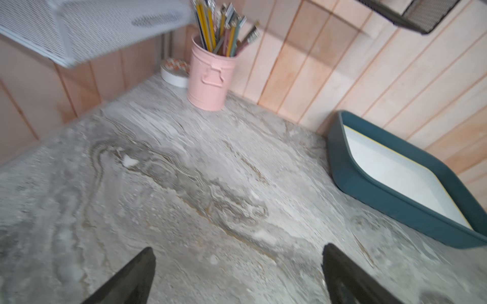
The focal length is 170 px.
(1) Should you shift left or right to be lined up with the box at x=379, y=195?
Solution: Right!
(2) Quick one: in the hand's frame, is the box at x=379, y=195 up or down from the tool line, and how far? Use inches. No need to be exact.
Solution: Move 5 inches down.
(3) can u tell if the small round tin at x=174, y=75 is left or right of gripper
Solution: Left, that's it.
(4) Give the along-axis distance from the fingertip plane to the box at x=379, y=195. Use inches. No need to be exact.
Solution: 7 inches.
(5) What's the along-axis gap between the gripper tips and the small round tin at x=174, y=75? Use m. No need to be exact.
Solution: About 0.37 metres.
